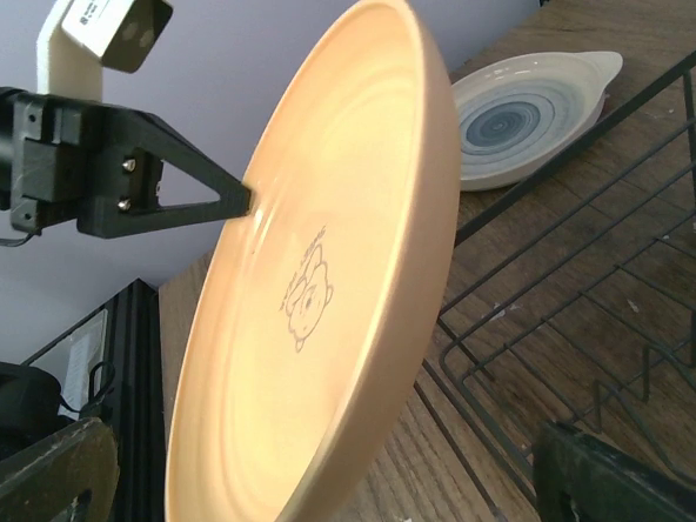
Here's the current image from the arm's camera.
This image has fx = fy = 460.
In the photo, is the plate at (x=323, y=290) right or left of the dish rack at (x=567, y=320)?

Left

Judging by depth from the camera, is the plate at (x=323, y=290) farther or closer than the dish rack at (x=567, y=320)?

Closer

